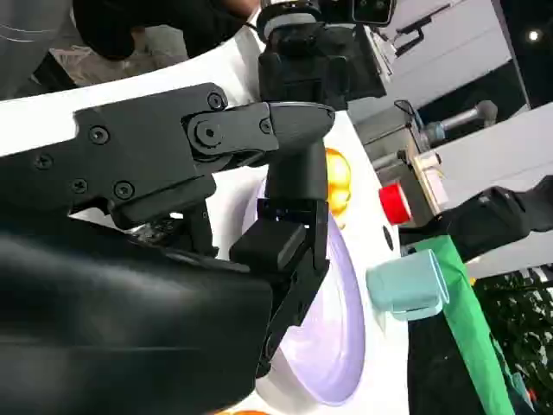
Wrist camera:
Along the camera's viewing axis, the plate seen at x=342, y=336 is 0.313 m out.
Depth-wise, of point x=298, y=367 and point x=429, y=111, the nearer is point x=298, y=367.
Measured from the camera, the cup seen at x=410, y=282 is 0.454 m away.
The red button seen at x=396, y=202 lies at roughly 0.743 m from the camera.
